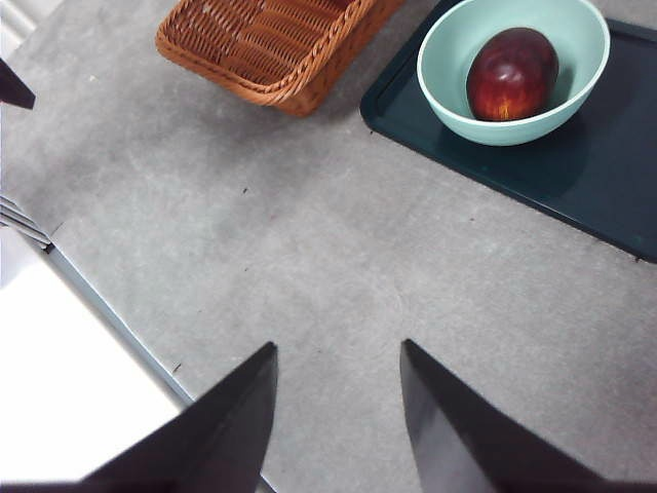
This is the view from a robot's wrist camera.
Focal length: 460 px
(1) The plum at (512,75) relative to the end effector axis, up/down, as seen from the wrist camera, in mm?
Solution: 66 up
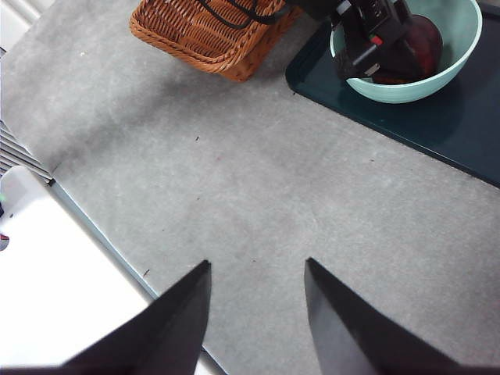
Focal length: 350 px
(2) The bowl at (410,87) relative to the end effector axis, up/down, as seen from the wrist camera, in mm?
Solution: 43 up
